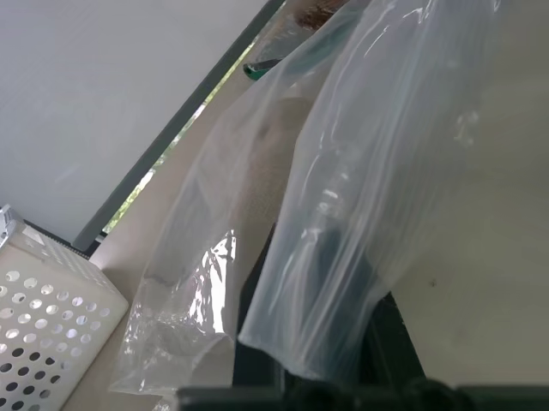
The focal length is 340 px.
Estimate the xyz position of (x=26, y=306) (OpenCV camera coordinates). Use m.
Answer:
(-0.190, 0.077, 0.257)

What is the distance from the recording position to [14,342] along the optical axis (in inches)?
10.03

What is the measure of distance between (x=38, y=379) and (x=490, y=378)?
32.2 centimetres

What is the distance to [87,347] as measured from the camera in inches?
11.55

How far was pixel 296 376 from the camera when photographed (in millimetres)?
66

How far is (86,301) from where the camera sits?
286 mm

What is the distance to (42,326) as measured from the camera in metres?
0.27

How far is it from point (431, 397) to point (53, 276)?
29.7 centimetres

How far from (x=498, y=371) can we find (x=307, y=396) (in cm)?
11.8

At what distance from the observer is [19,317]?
0.837 feet

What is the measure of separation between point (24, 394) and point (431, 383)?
33.8 centimetres

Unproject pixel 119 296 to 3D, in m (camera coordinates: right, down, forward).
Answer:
(-0.137, 0.079, 0.298)

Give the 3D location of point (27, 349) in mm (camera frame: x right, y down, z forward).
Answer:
(-195, 113, 265)

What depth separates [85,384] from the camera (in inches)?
11.38

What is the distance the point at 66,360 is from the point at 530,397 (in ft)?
1.10

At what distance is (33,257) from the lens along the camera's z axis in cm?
25.6

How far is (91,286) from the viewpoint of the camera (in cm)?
28.9
